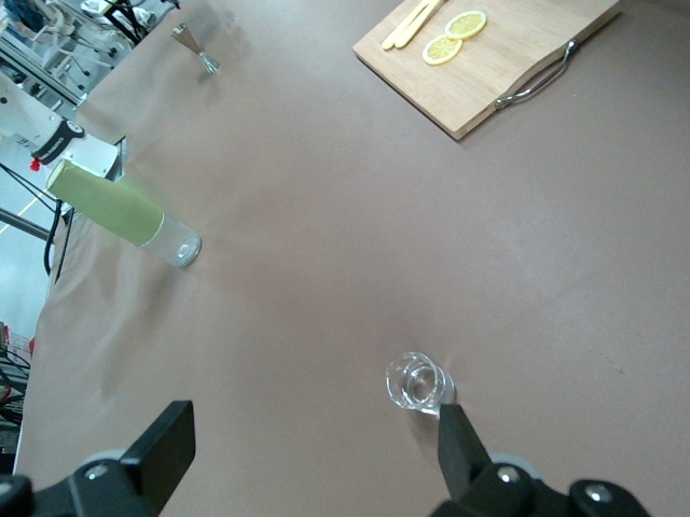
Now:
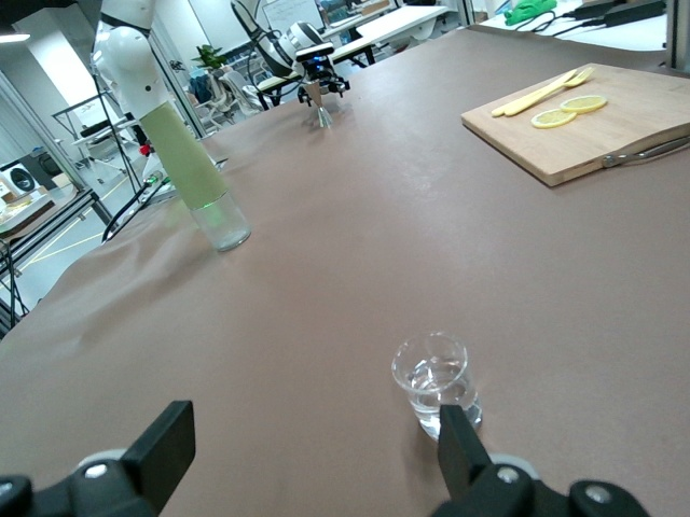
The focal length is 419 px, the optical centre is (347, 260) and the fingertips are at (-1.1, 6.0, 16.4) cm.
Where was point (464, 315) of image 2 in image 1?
[422, 299]
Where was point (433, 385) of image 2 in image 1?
[416, 374]
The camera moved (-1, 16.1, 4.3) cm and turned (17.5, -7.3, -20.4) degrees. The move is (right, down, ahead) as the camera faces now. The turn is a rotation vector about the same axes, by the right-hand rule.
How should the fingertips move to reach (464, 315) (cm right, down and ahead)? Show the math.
In image 1: (422, 299)
Lens distortion: small
Corrected for the turn = (422, 299) rotated by (-17.5, 7.3, 20.4) degrees = (442, 475)
Disparity in y = 475 - 315 = 160 px
Pixels from centre = 475 - 260 = 215 px
Depth = (focal length × move down - pixels from centre × move ahead) / disparity = (419 × 16.1 - 215 × 4.3) / 160 = (6745.9 - 924.5) / 160 = 5821.4 / 160 = 36.4 cm
Right of the camera = (x - centre x) × depth / focal length = (464 - 347) × 36.4 / 419 = 10.2 cm
Down from the camera = (y - centre y) × depth / focal length = (315 - 260) × 36.4 / 419 = 4.8 cm
Offset = (right, down, depth) - fingertips = (10.2, 4.8, 36.4) - (-1.1, 6.0, 16.4) = (11.3, -1.2, 20.0) cm
Between the fingers? no
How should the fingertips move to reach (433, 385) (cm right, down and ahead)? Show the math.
In image 1: (416, 374)
Lens distortion: small
Corrected for the turn = (416, 374) rotated by (-17.5, 7.3, 20.4) degrees = (409, 564)
Disparity in y = 564 - 385 = 179 px
Pixels from centre = 564 - 260 = 304 px
Depth = (focal length × move down - pixels from centre × move ahead) / disparity = (419 × 16.1 - 304 × 4.3) / 179 = (6745.9 - 1307.2) / 179 = 5438.7 / 179 = 30.4 cm
Right of the camera = (x - centre x) × depth / focal length = (433 - 347) × 30.4 / 419 = 6.2 cm
Down from the camera = (y - centre y) × depth / focal length = (385 - 260) × 30.4 / 419 = 9.1 cm
Offset = (right, down, depth) - fingertips = (6.2, 9.1, 30.4) - (-1.1, 6.0, 16.4) = (7.3, 3.1, 14.0) cm
Between the fingers? no
